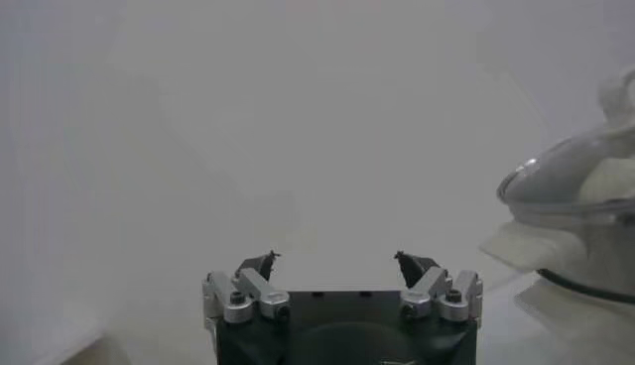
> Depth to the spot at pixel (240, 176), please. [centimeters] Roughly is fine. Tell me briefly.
The camera is 54 cm from the spot at pixel (240, 176).
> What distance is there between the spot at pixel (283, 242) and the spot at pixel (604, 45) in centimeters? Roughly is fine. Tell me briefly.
Approximately 63 cm.
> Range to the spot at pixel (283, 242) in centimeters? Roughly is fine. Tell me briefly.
The depth is 55 cm.
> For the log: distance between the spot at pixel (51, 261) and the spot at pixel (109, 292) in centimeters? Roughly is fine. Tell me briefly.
Looks like 11 cm.
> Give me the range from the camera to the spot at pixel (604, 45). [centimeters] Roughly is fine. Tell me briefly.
55 cm, roughly.
